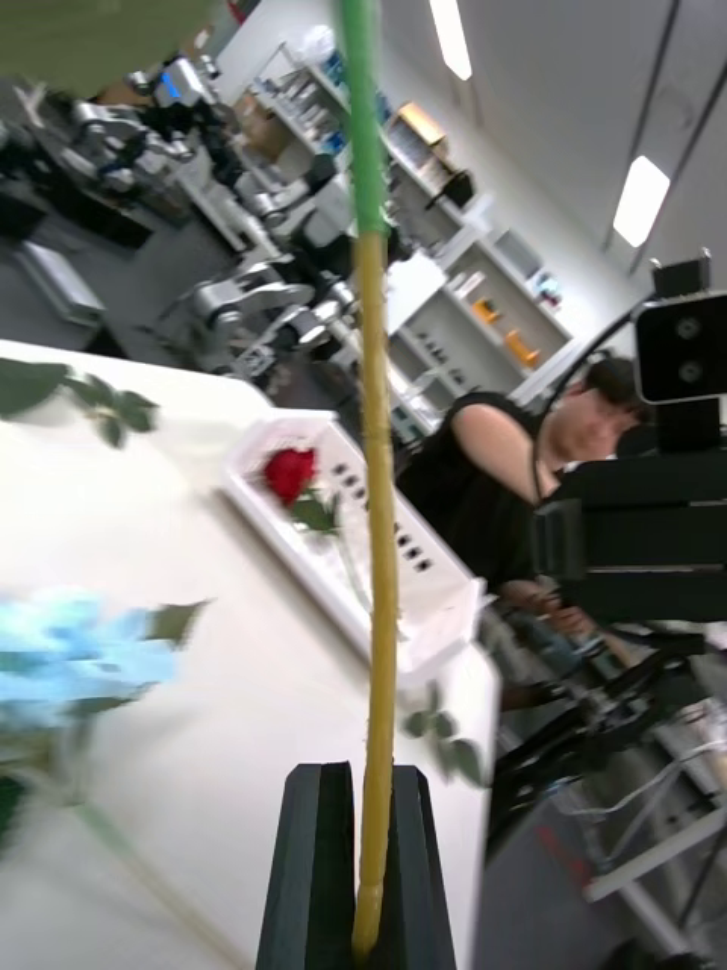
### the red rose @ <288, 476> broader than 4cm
yep

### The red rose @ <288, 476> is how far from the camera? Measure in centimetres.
That's 80.2cm.

